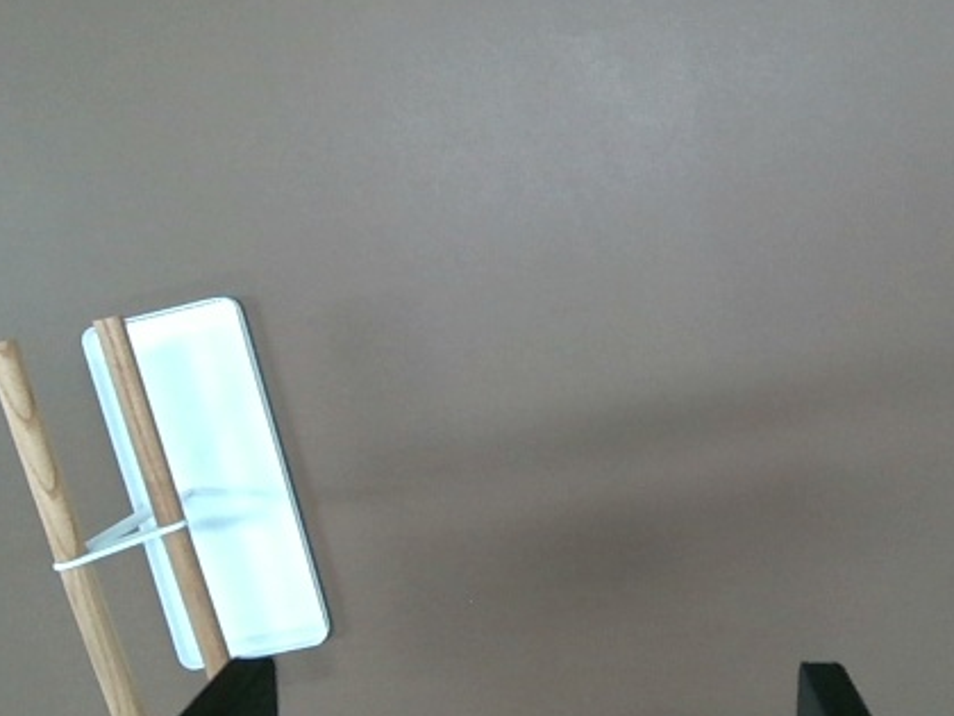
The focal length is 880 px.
What is the depth value of the wooden rod at x=3, y=358? Round it. roughly 44 centimeters
In the end effector frame, what up/down move lines me up with the wooden rod at x=3, y=358? Round it. up 3 centimeters
Does the wooden rod at x=3, y=358 appear on the left or right relative to the tool tip? left
